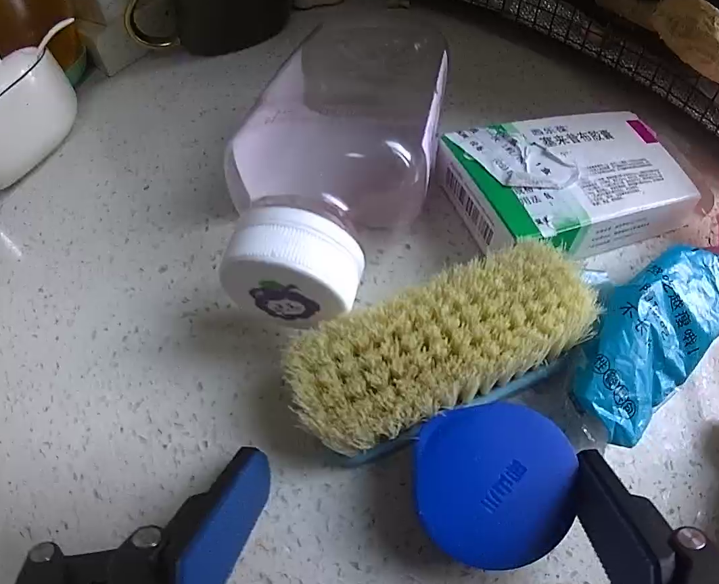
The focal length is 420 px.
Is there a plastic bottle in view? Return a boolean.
True
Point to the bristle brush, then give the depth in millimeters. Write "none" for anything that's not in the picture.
(444, 343), 101 mm
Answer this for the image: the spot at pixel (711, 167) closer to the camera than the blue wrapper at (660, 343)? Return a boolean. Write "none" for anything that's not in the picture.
False
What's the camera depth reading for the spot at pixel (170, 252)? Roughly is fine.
155 mm.
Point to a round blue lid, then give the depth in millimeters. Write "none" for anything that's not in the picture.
(494, 485), 87 mm
